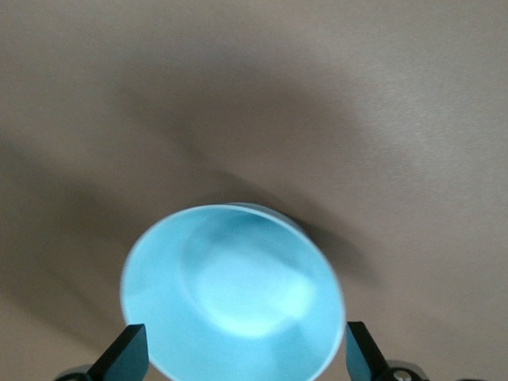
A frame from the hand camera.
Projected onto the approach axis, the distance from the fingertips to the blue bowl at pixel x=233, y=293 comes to 5 centimeters.
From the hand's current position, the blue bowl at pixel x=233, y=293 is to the left.
